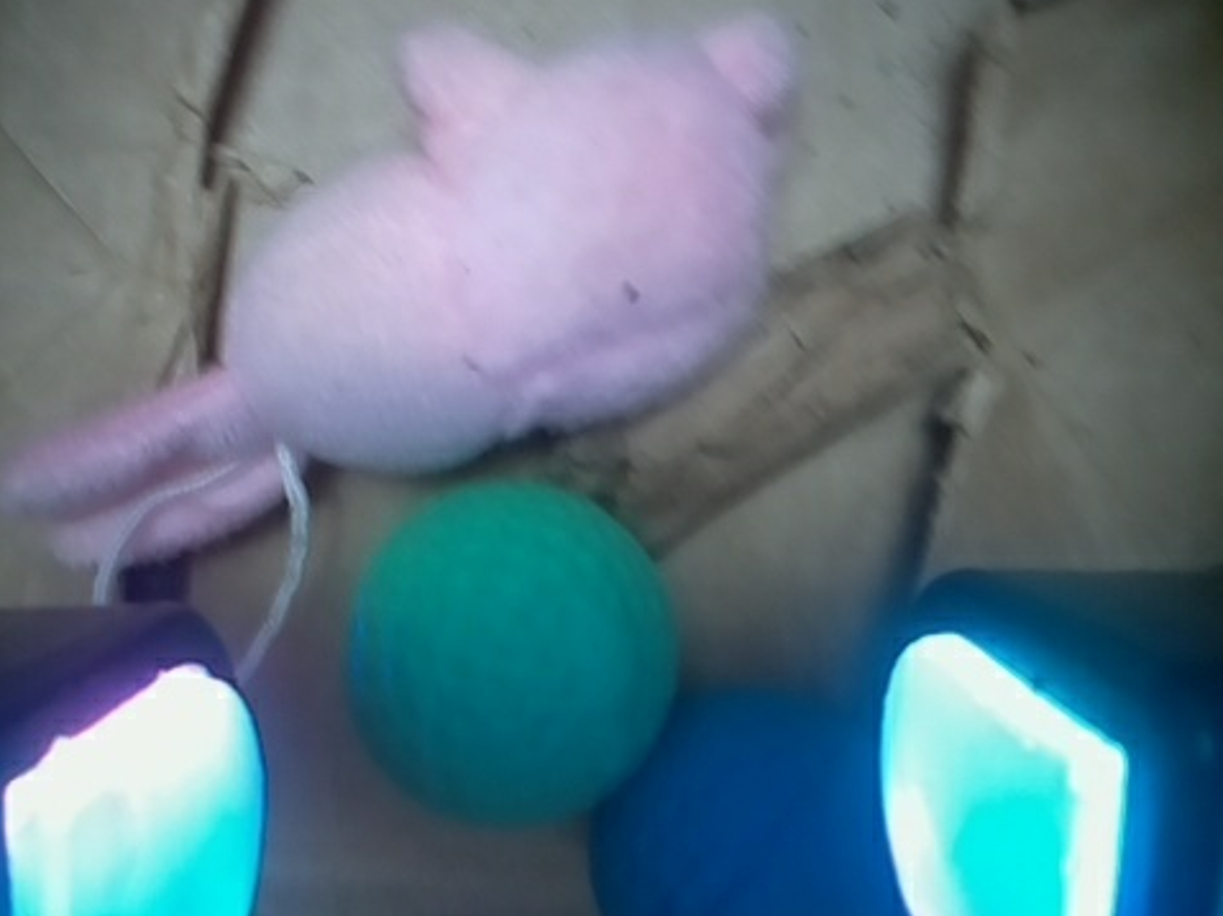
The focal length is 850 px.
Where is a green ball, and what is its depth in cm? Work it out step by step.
Position in the image: (510, 630)
Edge pixels: (512, 482), (512, 825)
Size in the image = 825 - 482 = 343 px
Real size ~ 3.8 cm
Distance = focal length * real size / size in the image = 850 * 3.8 / 343 = 9.4 cm
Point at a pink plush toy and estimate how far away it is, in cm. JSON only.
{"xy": [541, 272], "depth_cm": 8.3}
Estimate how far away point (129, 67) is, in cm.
11.2
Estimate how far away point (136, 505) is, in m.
0.10
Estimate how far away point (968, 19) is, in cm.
11.6
